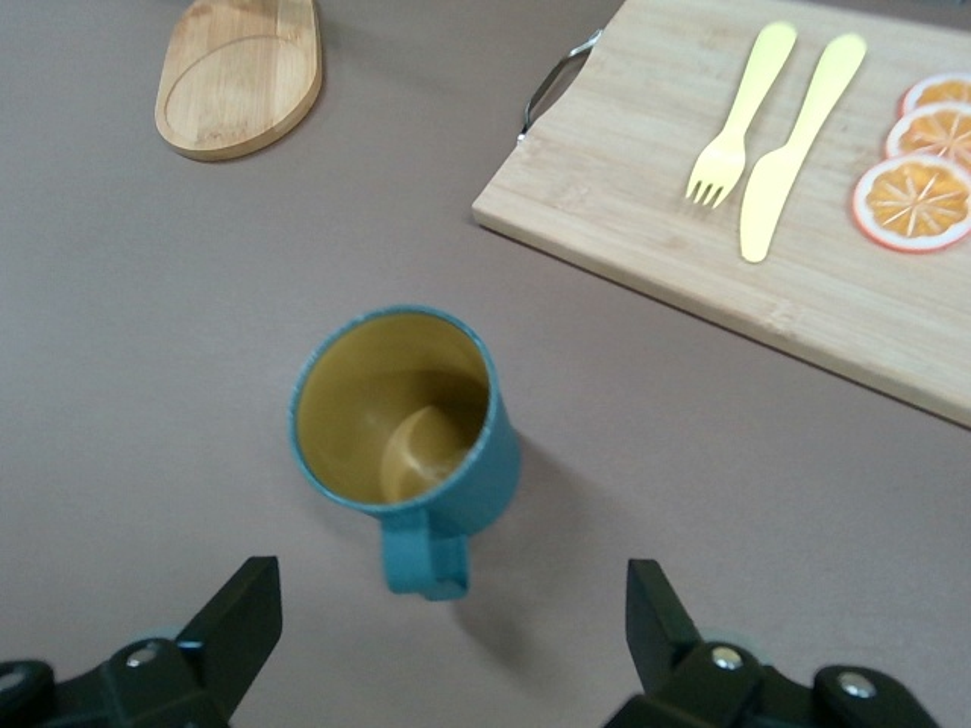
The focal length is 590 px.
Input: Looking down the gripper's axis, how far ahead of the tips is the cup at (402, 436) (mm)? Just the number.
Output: 152
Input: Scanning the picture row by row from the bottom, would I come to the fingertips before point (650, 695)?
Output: no
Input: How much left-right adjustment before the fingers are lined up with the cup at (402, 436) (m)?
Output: 0.037 left
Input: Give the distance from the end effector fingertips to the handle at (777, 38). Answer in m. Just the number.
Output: 0.388
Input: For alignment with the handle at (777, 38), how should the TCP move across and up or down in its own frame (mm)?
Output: 190 right, 252 up
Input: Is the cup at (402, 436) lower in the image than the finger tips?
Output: no
